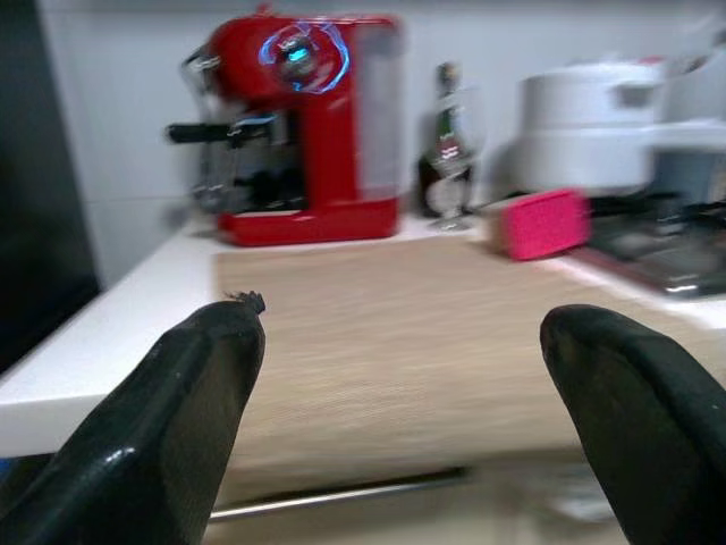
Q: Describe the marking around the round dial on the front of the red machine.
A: Glowing blue, ring-like light streaks
Q: i need the depth for the spot at (487, 383)
I need it in inches. No need to be exact.
A: 11 in
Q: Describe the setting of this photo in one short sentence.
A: It is a kitchen counter with appliances along a pale wall.
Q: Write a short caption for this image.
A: Gripper facing a kitchen counter with a red coffee machine
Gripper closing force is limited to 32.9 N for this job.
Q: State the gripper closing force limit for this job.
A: 32.9 N
